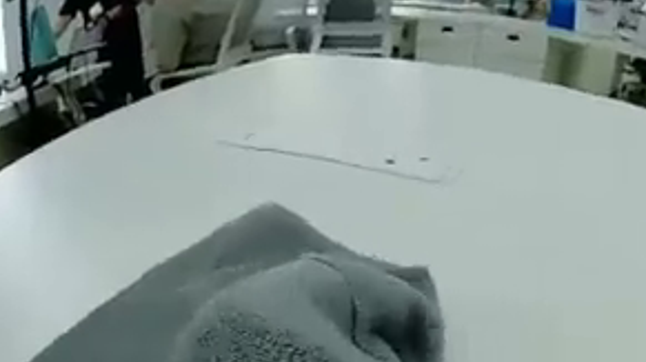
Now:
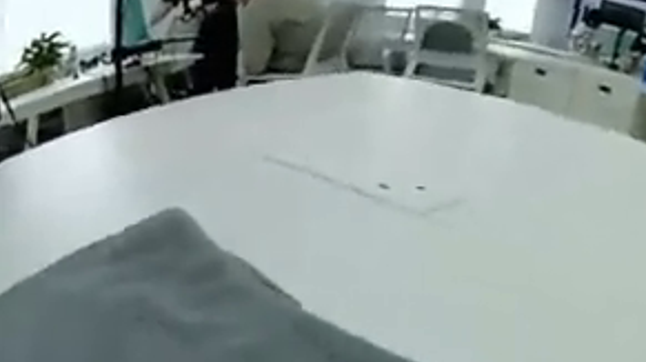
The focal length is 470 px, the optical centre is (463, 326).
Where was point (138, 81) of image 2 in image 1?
[50, 100]
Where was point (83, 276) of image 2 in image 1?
[140, 290]
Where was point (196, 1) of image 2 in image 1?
[96, 8]
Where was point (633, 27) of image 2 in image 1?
out of view
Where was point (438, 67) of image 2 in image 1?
[343, 37]
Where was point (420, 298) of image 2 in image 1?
[478, 255]
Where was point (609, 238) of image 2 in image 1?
[592, 185]
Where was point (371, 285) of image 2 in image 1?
[432, 250]
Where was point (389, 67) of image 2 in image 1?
[294, 44]
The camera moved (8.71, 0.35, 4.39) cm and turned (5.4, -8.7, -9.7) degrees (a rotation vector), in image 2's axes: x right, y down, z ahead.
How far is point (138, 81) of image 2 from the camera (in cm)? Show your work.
Same point in image 1: (50, 100)
Lens distortion: too large to triangulate
Estimated depth: about 154.1 cm
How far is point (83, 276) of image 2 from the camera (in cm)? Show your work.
Same point in image 1: (140, 290)
Lens distortion: too large to triangulate
Estimated depth: about 22.8 cm
